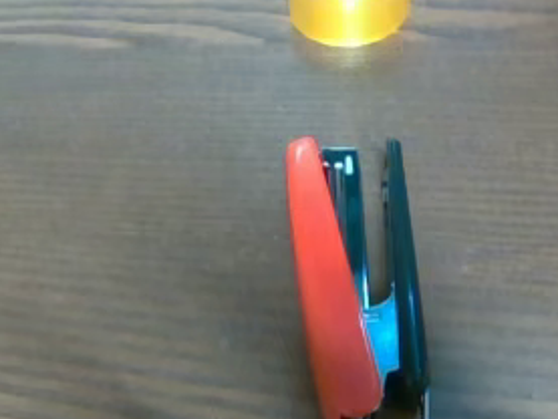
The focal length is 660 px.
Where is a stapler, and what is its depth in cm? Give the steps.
Location: (363, 333)
Opposite edges: (300, 293), (418, 279)
Span in the image = √((418 - 300)² + (293 - 279)²) = 119 px
Physical span ≈ 3.5 cm
Depth = focal length × physical span / span in the image = 660 × 3.5 / 119 = 19.4 cm
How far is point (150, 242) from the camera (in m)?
0.24
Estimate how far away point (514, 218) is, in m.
0.22
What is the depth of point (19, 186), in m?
0.26
